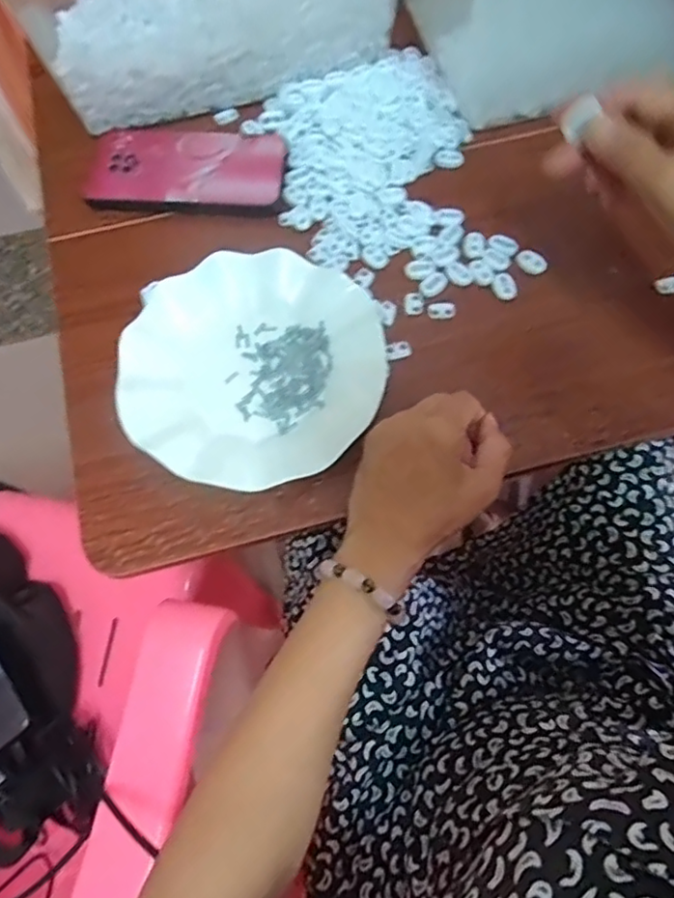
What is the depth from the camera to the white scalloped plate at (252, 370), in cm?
44.1
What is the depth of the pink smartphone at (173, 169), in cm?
51.6
